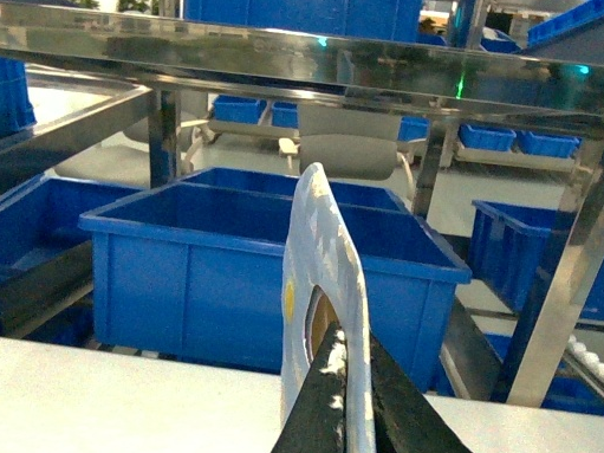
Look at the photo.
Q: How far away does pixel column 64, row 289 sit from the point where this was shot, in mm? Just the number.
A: 804
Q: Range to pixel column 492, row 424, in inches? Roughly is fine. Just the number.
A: 19
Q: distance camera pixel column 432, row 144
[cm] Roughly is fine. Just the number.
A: 112
